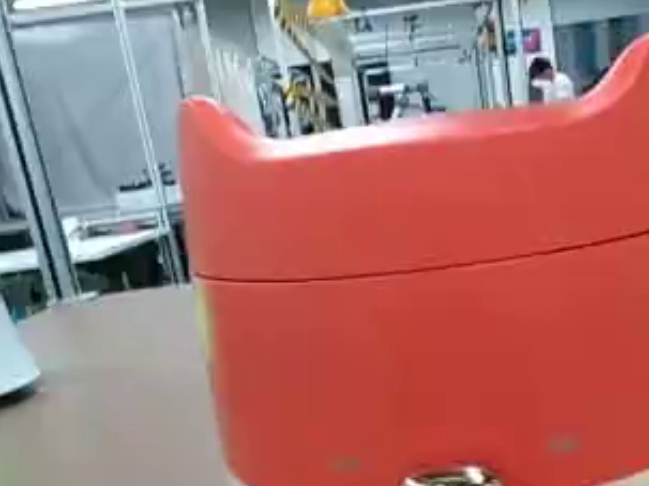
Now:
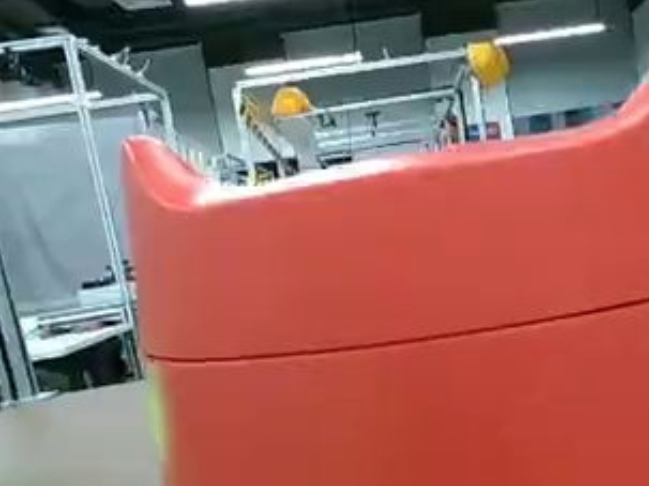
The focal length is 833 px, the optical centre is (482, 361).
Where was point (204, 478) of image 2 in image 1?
[220, 367]
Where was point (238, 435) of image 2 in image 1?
[244, 337]
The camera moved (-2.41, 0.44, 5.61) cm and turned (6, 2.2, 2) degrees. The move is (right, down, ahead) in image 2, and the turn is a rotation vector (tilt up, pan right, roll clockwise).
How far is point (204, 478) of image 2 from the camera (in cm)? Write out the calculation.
Same point in image 1: (220, 367)
Lens distortion: small
Corrected for the turn = (220, 367) rotated by (-6, -2.2, -2) degrees = (184, 465)
Disparity in x = 184 - 204 = -20 px
Pixels from centre = 184 - 482 = -298 px
Depth = (focal length * move right - pixels from centre * move ahead) / disparity = (833 * (-2.41) - (-298) * 5.61) / (-20) = (-2007.53 - (-1671.78)) / (-20) = -335.75 / (-20) = 16.8 cm
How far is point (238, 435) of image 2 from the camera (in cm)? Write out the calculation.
Same point in image 1: (244, 337)
Lens distortion: small
Corrected for the turn = (244, 337) rotated by (-6, -2.2, -2) degrees = (209, 434)
Disparity in x = 209 - 238 = -29 px
Pixels from centre = 209 - 482 = -273 px
Depth = (focal length * move right - pixels from centre * move ahead) / disparity = (833 * (-2.41) - (-273) * 5.61) / (-29) = (-2007.53 - (-1531.53)) / (-29) = -476 / (-29) = 16.4 cm
